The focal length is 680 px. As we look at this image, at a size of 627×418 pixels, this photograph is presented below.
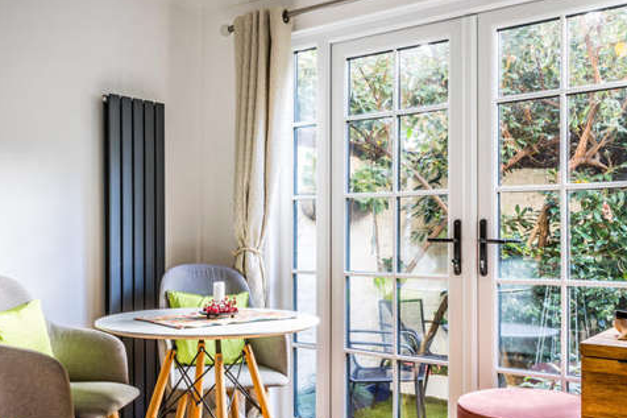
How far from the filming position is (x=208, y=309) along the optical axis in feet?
8.63

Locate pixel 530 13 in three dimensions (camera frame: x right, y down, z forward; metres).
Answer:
(0.91, -0.82, 2.95)

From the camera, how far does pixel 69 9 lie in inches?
128

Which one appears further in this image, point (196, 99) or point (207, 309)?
point (196, 99)

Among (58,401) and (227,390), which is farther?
(227,390)

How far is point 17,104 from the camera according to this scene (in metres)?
3.02

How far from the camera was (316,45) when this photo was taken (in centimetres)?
359

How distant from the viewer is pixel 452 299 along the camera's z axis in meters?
3.07

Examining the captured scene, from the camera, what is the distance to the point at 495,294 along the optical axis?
9.76 ft

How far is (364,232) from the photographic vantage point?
3.39 metres

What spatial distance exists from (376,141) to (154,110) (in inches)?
46.2

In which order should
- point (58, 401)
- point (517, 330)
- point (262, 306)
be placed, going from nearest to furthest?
point (58, 401) → point (517, 330) → point (262, 306)

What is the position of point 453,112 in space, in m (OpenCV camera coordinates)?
(0.63, -0.43, 3.11)

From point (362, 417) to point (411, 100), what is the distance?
5.14ft

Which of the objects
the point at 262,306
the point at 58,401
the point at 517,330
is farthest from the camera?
the point at 262,306

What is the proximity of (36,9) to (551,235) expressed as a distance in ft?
8.18

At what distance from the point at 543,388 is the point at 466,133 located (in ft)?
3.74

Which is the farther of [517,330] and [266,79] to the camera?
[266,79]

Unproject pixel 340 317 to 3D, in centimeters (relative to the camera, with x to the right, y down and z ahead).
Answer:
(14, 55, 342)

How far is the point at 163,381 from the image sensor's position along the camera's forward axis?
2497 mm

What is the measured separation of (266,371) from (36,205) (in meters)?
1.29

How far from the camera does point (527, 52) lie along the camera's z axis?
297 cm

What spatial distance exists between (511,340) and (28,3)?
8.61 ft
